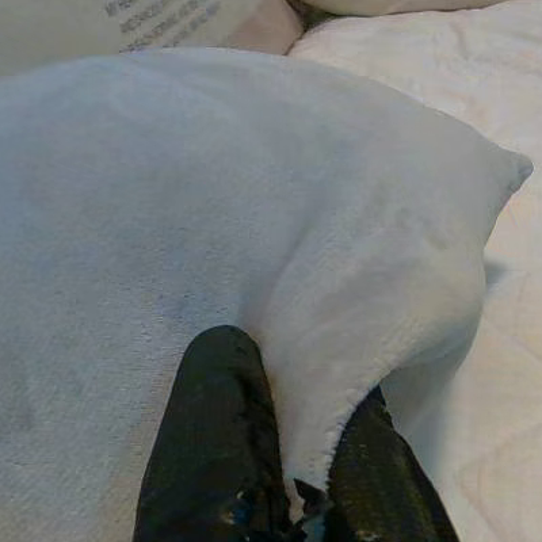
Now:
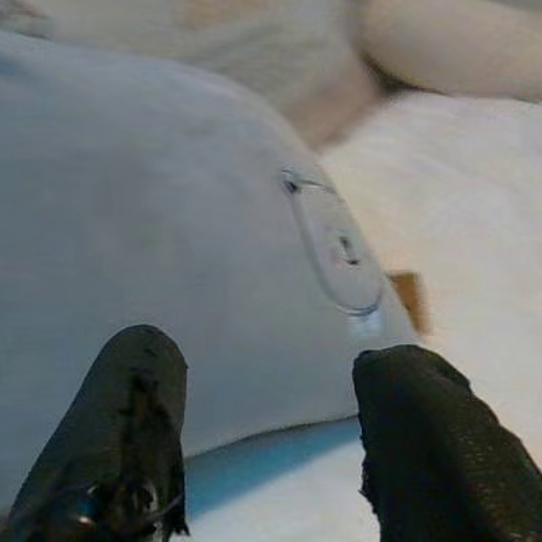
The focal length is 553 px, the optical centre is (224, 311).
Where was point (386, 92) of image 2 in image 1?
[308, 23]
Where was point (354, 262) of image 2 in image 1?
moved
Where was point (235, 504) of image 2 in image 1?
hidden
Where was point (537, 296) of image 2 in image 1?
[514, 201]
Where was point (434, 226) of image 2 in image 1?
hidden
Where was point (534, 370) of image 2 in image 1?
[533, 274]
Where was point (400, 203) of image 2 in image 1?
hidden
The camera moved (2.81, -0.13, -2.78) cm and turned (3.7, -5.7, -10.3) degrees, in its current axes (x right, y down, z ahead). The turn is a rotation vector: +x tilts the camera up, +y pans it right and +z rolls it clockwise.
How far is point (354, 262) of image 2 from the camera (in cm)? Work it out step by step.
Match in image 1: it moved, so can't triangulate
Depth by eye ≈ 28.0 cm
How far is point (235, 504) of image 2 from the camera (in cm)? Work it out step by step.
Match in image 1: hidden, so can't triangulate
Depth by eye ≈ 28.1 cm
